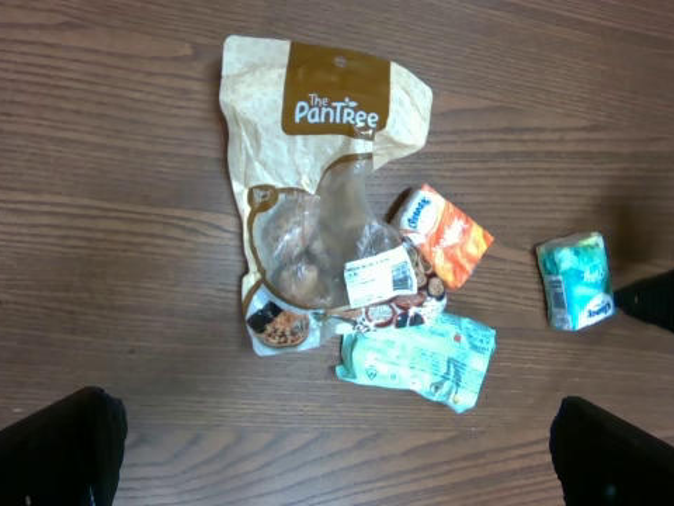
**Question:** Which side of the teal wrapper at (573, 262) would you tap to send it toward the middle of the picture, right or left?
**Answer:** right

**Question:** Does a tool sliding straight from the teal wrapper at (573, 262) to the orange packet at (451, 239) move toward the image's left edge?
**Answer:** yes

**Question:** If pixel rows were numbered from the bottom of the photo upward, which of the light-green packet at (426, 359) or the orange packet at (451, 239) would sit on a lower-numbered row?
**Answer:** the light-green packet

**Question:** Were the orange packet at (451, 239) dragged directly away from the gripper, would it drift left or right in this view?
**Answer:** right

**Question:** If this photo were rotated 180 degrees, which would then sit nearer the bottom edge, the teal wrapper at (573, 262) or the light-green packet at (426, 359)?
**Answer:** the teal wrapper

